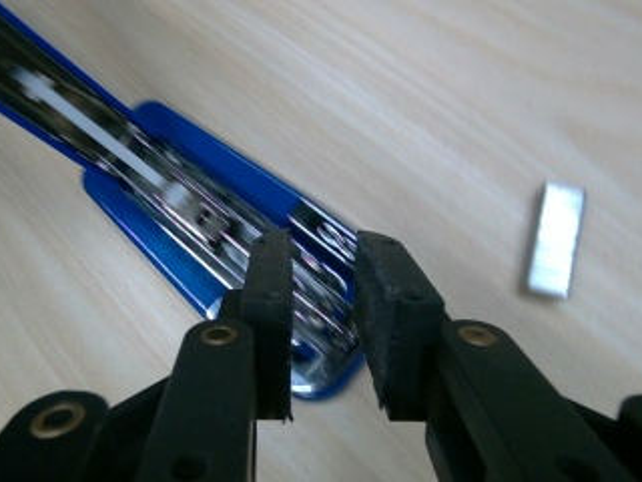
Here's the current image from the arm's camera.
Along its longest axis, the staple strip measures 3.8 centimeters.
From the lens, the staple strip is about 14.0 centimeters away.
